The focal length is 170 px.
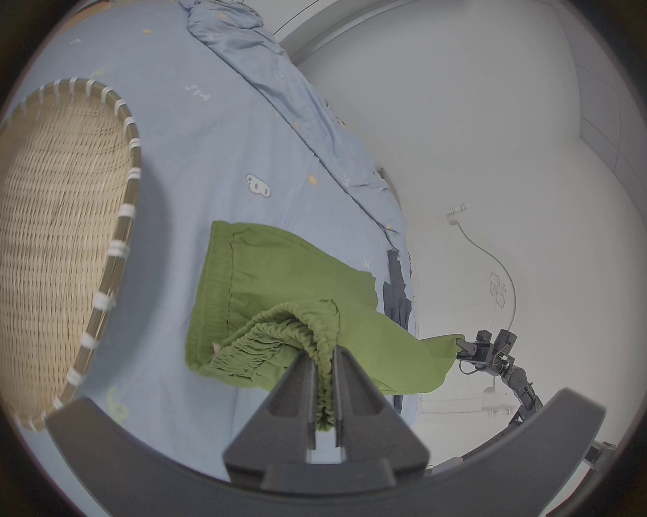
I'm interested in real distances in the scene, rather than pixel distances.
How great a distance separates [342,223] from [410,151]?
140.7 centimetres

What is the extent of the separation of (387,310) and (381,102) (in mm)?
1480

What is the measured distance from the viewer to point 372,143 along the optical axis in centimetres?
134.3

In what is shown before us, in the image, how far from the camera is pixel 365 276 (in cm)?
49.9

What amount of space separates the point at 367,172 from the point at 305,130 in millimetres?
329

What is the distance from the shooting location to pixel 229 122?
0.801 feet

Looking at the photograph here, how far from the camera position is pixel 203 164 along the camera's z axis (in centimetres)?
19.7

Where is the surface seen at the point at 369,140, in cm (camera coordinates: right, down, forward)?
(40.0, -103.8, 132.5)

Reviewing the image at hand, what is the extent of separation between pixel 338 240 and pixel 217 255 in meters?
0.317

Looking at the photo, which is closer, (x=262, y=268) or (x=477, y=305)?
(x=262, y=268)

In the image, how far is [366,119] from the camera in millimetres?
1175

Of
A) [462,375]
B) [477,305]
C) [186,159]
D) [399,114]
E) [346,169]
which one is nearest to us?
[186,159]

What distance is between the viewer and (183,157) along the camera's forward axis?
174 mm

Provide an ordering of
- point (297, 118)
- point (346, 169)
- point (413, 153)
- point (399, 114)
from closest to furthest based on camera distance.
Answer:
1. point (297, 118)
2. point (346, 169)
3. point (399, 114)
4. point (413, 153)

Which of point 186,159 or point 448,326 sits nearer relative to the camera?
point 186,159

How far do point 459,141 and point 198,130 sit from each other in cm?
185.2

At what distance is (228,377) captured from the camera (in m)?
0.141

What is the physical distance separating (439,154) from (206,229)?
1.863m

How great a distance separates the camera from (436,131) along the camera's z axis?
1109 mm

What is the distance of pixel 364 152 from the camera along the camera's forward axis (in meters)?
0.708

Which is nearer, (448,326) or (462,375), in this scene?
(462,375)

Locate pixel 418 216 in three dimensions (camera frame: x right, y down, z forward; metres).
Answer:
(0.817, -0.363, 1.368)

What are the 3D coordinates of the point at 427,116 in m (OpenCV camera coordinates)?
(0.836, -1.144, 1.019)
